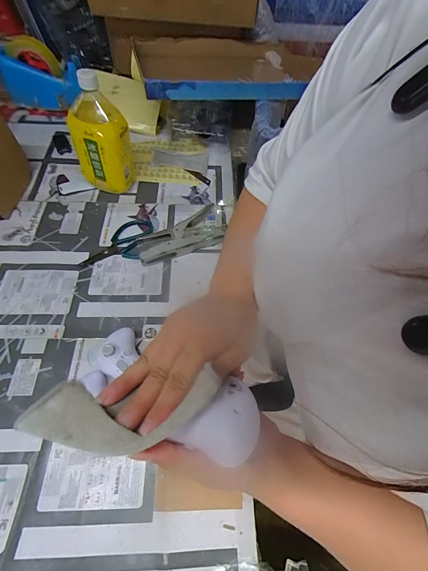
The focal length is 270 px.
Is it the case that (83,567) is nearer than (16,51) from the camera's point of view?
Yes

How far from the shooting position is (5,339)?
430 millimetres

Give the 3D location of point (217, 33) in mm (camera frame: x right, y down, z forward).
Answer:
(10, -614, 708)

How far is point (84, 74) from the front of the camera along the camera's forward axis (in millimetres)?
453

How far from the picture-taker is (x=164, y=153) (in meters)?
0.688

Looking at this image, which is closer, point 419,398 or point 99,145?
point 419,398

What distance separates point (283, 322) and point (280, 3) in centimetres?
131.7

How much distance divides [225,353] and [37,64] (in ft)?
2.993

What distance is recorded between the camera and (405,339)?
12.6 cm

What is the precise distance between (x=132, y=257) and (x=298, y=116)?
0.372 metres

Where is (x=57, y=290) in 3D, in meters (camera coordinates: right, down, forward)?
(-0.280, 0.012, 0.481)

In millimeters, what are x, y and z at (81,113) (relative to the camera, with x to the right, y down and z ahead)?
(-250, -322, 536)

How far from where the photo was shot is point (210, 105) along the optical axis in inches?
25.01

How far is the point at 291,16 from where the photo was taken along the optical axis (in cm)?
105.2

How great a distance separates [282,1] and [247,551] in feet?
5.002

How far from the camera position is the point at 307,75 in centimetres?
114.0

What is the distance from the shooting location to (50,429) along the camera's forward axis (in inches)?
5.88

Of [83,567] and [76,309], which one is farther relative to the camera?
[76,309]

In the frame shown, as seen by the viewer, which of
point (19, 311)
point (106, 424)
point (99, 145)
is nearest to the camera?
point (106, 424)

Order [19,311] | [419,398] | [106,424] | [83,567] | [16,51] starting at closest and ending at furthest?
[419,398], [106,424], [83,567], [19,311], [16,51]

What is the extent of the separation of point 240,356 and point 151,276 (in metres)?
0.353

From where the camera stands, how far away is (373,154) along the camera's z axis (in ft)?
0.536
